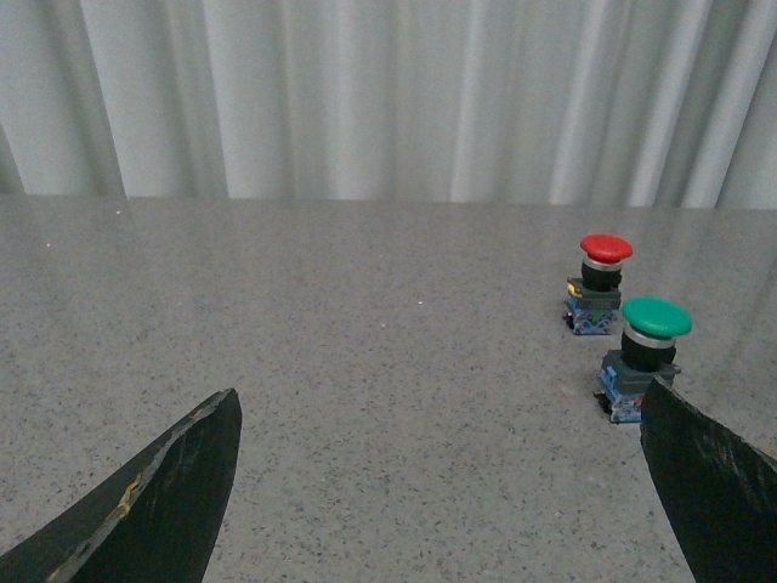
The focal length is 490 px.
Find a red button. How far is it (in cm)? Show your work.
Pixel: (602, 248)
Endpoints: (582, 248), (631, 248)
Span in pixels = 631 - 582 = 49 px
Actual span ≈ 3.7 cm
Distance from the camera = focal length * actual span / span in pixels = 490 * 3.7 / 49 = 37.0 cm
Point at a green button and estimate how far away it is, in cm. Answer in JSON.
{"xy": [653, 316], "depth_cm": 28.3}
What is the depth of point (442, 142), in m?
0.662
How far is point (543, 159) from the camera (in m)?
0.676
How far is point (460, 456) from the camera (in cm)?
28.4
